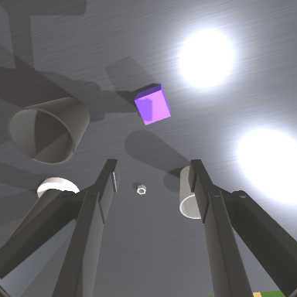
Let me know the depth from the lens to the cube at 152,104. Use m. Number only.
0.26

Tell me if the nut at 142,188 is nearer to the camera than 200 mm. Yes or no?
no

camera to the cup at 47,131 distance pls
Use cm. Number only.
30

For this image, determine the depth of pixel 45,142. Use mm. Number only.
290

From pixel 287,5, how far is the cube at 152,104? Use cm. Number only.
22

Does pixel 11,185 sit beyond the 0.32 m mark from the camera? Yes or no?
yes

